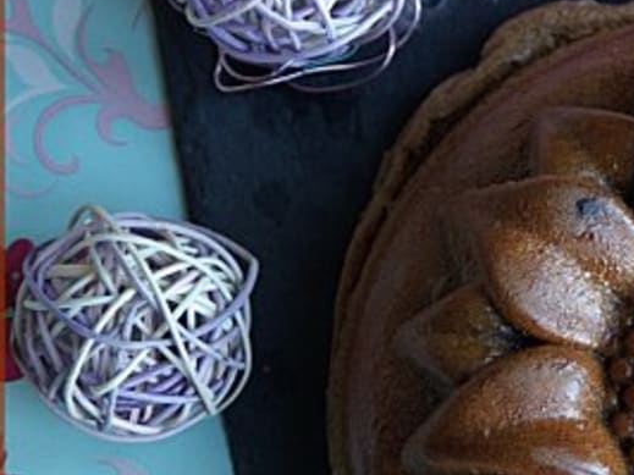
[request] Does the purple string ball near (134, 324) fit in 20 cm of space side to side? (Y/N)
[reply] Y
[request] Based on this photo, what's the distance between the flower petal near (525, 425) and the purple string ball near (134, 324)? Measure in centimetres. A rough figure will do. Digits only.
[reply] 12
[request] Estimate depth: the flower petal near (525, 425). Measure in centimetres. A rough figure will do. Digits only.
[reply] 69
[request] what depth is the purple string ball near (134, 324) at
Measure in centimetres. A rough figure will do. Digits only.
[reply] 73
